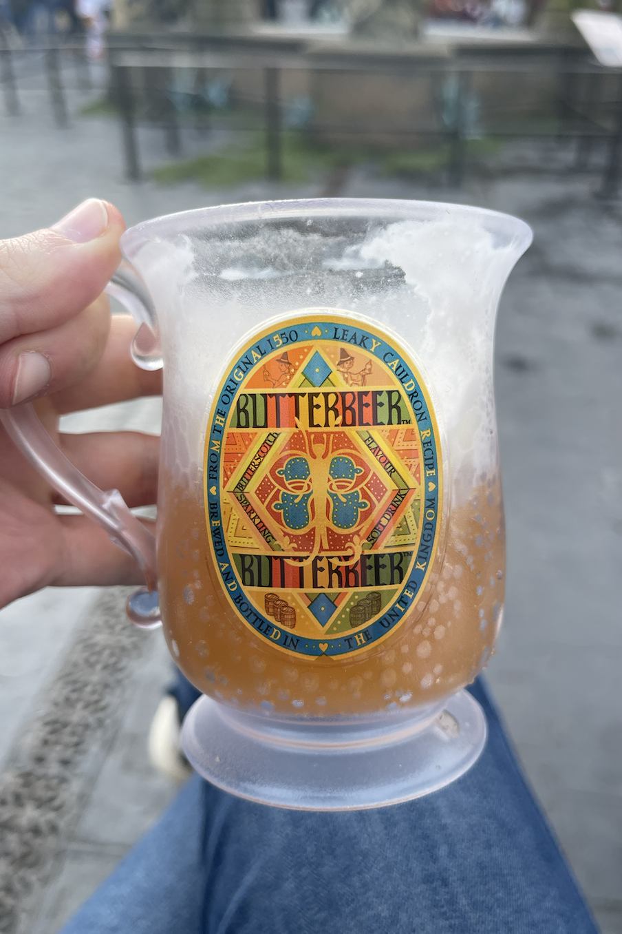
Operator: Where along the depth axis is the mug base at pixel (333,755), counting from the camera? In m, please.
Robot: 0.316 metres.
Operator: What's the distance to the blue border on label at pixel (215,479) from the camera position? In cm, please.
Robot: 29.6 centimetres.
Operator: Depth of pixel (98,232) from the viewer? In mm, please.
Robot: 344 millimetres.
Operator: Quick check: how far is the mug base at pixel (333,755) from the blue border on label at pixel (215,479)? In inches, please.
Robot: 3.1 inches.
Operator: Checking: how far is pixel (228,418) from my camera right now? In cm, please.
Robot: 29.3 centimetres.
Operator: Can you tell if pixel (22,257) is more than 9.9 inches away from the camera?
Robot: Yes.
